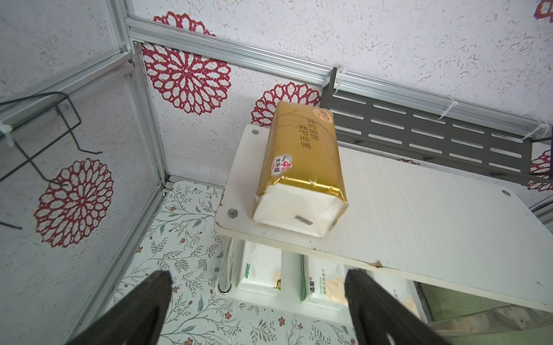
Query: How far are the pincers' tips from the shelved gold pack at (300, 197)? Tell me briefly.
Result: The gap is 95 mm.
